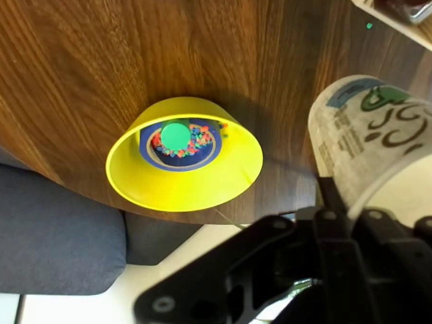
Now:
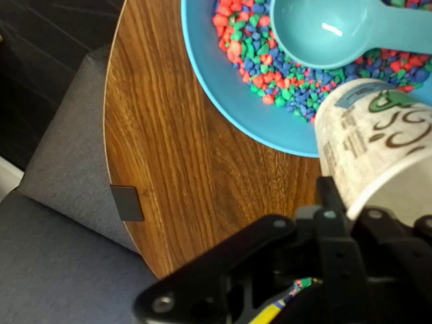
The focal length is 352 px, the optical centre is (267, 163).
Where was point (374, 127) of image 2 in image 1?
moved
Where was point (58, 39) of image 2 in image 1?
out of view
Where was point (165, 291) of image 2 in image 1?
on the gripper
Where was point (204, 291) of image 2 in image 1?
on the gripper
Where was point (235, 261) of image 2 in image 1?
on the gripper
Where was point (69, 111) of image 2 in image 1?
out of view
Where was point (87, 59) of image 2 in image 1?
out of view
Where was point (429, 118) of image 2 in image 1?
moved
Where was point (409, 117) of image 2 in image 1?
moved
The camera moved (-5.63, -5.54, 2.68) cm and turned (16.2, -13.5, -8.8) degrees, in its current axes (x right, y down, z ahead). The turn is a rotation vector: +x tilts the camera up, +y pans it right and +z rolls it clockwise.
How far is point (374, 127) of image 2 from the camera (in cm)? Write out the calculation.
In image 1: it moved, so can't triangulate
Depth ≈ 15.4 cm
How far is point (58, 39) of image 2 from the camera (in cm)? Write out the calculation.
In image 1: out of view, so can't triangulate
Depth ≈ 139.0 cm
